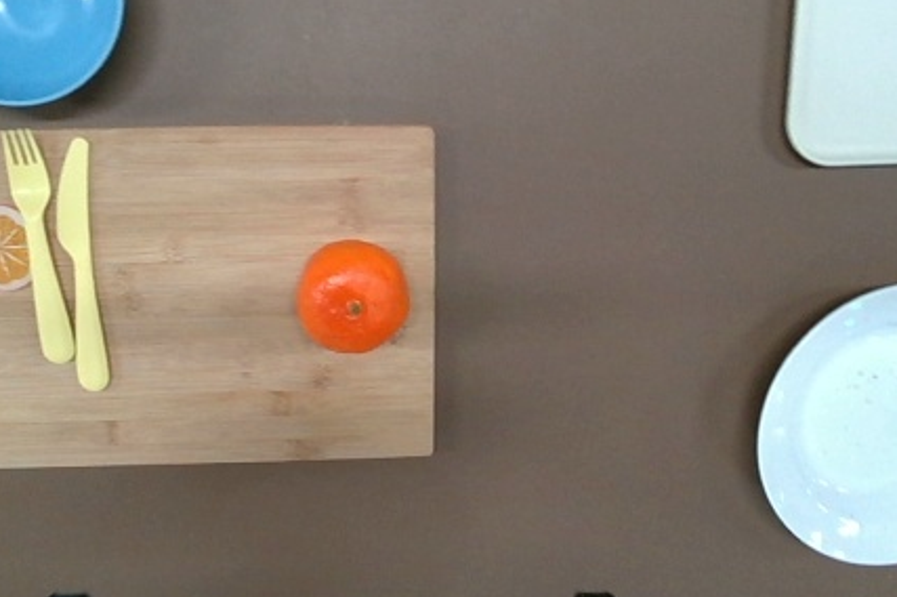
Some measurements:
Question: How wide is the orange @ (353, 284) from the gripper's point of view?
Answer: 0.071 m

